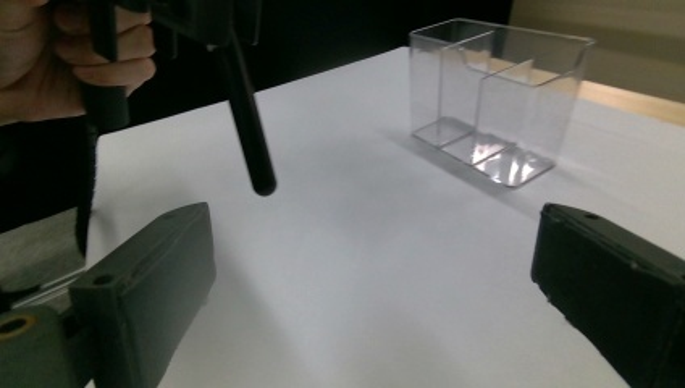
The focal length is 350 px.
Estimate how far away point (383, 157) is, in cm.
33.6
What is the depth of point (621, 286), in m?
0.07
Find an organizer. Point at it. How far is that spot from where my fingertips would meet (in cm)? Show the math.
Where the fingertips would meet: at (369, 214), depth ≈ 11.2 cm
Organizer: at (501, 97), depth ≈ 24.7 cm
Ahead = object depth - fingertip depth = 24.7 - 11.2 = 13.5 cm
Right of the fingertips ≈ 10.4 cm
Down from the fingertips ≈ -7.4 cm
Straight-line distance = √(ahead² + right² + down²) = √(13.5² + 10.4² + (-7.4)²) = 18.6 cm
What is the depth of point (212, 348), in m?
0.20
